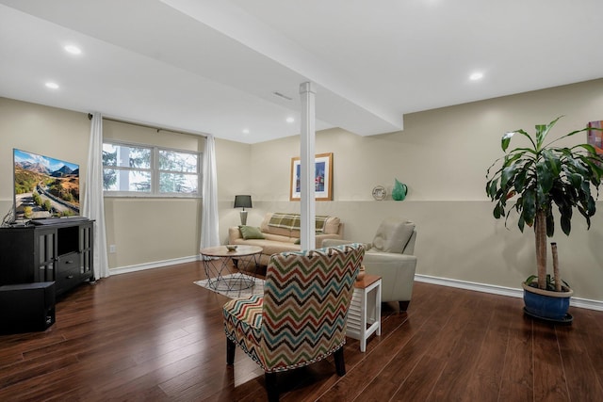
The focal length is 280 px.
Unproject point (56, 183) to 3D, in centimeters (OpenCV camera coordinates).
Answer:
(-325, -24, 371)

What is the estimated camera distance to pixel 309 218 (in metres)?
2.82

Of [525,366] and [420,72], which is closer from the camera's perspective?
[525,366]

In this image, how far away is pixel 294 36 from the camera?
2.42 m

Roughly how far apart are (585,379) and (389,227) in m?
1.92

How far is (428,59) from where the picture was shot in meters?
2.77

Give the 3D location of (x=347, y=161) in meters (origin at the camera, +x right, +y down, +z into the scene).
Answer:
(0.83, -0.72, 5.11)

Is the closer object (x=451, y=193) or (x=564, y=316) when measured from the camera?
(x=564, y=316)

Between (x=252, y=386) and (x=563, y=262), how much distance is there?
3.69 m

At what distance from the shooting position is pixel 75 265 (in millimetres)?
3631

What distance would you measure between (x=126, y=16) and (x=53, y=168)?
294cm

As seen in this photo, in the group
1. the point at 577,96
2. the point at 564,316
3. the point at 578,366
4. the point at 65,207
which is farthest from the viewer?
the point at 65,207

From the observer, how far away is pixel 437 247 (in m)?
4.04

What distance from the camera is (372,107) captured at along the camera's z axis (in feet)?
12.1

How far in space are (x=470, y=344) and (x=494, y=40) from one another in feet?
8.52

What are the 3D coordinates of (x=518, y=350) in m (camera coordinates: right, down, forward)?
(1.71, 1.18, 2.21)

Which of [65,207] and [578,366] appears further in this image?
[65,207]

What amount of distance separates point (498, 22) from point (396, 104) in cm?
183

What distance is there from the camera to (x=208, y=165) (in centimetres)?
566

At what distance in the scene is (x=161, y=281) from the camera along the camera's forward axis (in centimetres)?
412

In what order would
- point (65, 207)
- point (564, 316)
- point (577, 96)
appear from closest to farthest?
point (564, 316) < point (577, 96) < point (65, 207)

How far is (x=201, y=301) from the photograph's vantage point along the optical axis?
3.27 metres

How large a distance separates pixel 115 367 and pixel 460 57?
3.91 m
